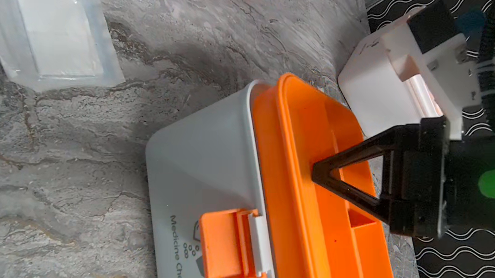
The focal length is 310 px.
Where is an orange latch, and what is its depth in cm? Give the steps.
Location: (225, 228)
Edge pixels: (202, 254), (254, 247)
Apparent span = √((254 - 202)² + (254 - 247)²) = 52 px
Real span ≈ 3.2 cm
Distance = focal length × real span / apparent span = 310 × 3.2 / 52 = 19.1 cm
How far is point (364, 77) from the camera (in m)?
0.585
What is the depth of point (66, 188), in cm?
25.2
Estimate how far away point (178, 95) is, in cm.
34.8
